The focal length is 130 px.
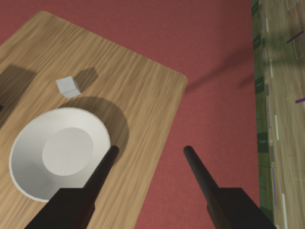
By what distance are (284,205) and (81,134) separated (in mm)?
505

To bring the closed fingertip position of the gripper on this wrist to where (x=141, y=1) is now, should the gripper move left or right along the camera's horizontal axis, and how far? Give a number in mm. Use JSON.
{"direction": "left", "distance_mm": 31}

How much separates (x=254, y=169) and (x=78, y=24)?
0.546 metres

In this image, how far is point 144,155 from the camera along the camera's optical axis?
254mm

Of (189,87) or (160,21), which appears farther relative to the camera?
(160,21)

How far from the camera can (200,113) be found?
301 millimetres

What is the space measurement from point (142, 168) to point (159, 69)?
9.24 inches

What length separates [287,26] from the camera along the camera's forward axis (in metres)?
0.423

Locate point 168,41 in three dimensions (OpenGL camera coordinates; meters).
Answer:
(0.044, 0.200, -0.347)

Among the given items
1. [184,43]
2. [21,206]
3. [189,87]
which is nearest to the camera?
[21,206]

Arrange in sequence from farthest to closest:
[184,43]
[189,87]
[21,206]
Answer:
1. [184,43]
2. [189,87]
3. [21,206]

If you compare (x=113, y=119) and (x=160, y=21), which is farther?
(x=160, y=21)

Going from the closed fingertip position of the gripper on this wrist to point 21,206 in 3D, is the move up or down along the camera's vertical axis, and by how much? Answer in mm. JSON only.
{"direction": "down", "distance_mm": 103}

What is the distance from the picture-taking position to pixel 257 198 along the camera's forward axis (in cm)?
26.6

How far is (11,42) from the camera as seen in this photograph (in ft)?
0.904

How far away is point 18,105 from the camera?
243mm

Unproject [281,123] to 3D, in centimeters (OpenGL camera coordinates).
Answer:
(37.3, -2.7, -36.3)

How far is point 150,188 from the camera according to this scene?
0.239m

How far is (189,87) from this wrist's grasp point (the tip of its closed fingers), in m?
0.214

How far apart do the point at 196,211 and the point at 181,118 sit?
183 mm

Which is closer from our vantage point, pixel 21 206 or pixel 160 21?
pixel 21 206

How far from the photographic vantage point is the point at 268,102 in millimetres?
416

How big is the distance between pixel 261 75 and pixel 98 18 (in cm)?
57.7

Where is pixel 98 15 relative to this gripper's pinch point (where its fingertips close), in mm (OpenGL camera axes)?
(-142, 308, -173)

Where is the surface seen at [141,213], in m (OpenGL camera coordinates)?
(-0.020, -0.178, -0.225)

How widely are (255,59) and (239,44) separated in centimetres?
20.1

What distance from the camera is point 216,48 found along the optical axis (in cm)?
37.0
